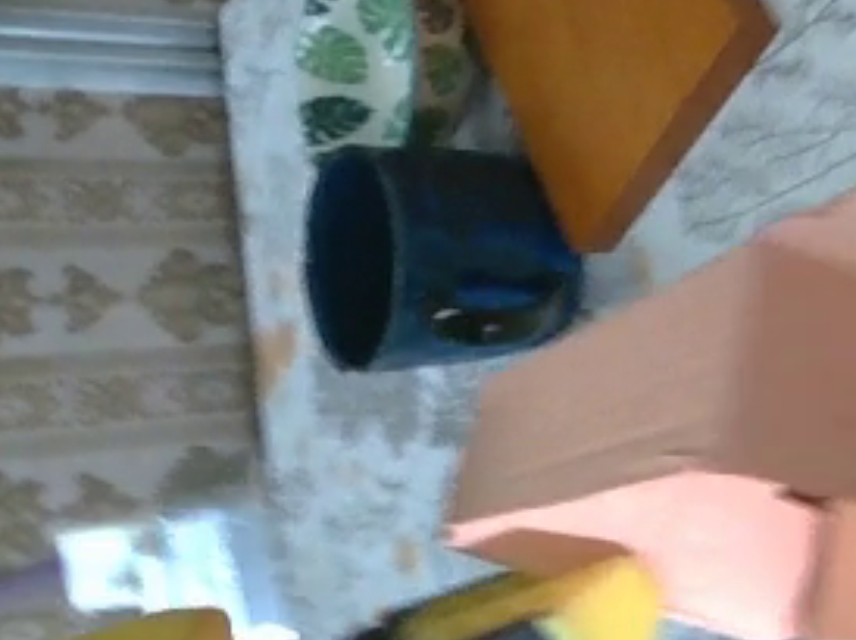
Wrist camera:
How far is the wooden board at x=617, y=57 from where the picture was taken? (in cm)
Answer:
44.1 centimeters
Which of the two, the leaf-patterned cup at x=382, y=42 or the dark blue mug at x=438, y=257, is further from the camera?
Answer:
The leaf-patterned cup
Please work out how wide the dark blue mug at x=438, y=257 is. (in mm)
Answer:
80 millimeters
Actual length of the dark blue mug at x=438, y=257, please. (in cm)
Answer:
11.6 centimeters
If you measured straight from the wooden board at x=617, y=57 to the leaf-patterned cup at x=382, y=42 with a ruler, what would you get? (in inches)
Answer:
7.4 inches
